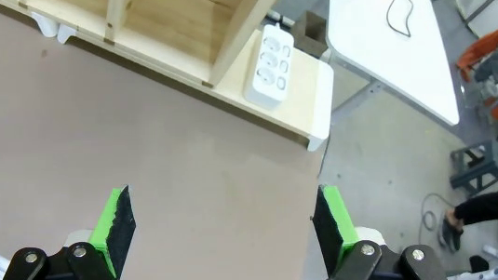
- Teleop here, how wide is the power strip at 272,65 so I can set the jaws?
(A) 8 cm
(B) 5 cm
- A
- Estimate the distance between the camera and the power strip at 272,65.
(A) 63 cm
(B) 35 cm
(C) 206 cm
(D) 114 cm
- A
